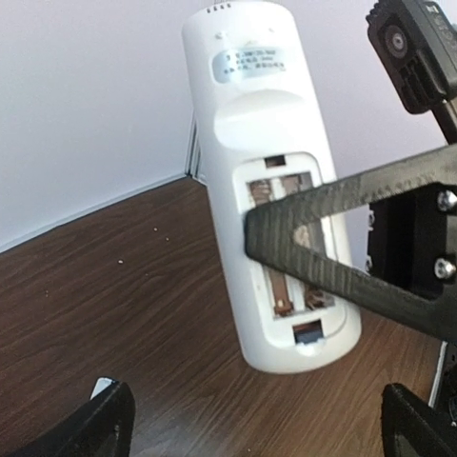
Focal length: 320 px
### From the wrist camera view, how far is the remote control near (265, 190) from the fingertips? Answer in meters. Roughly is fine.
0.07 m.

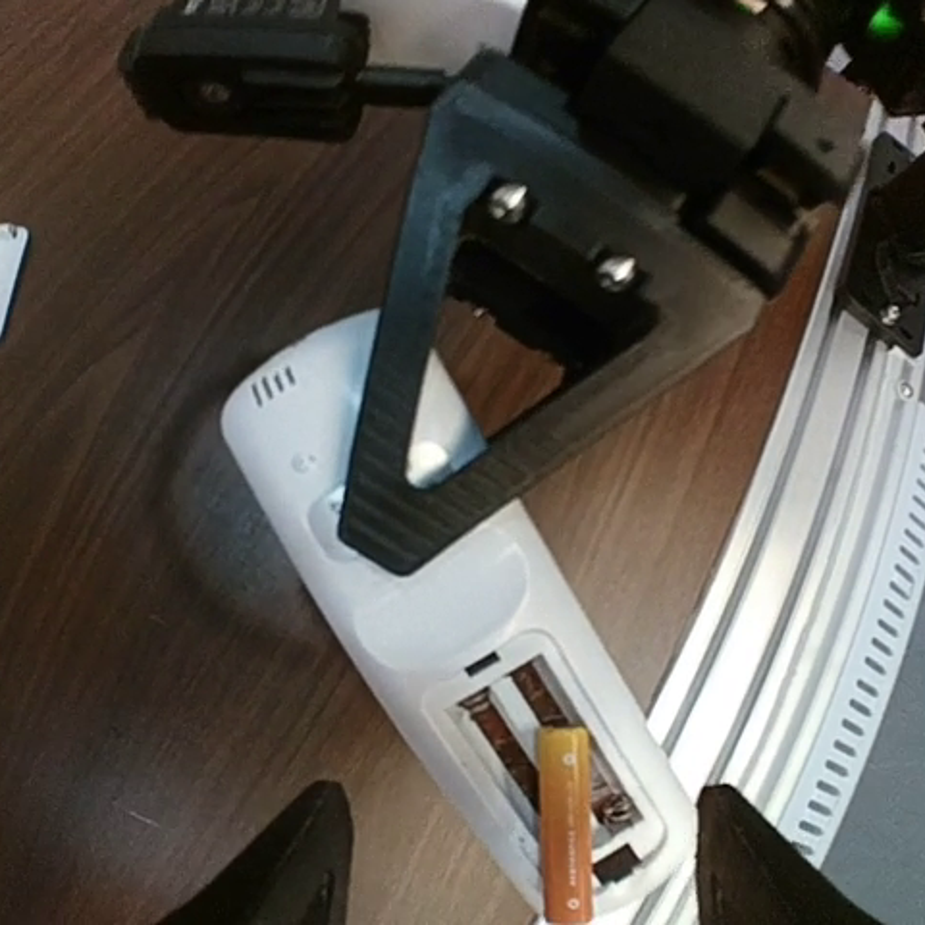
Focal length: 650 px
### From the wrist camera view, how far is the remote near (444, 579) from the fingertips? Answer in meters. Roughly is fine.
0.04 m.

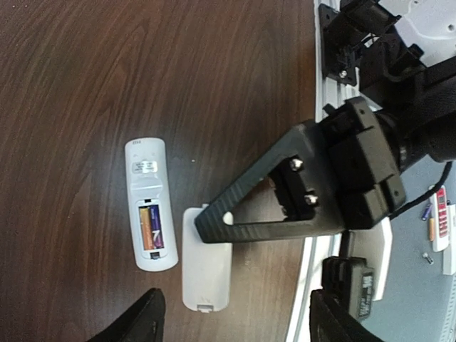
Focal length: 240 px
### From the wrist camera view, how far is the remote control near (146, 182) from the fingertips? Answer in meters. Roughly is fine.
0.18 m.

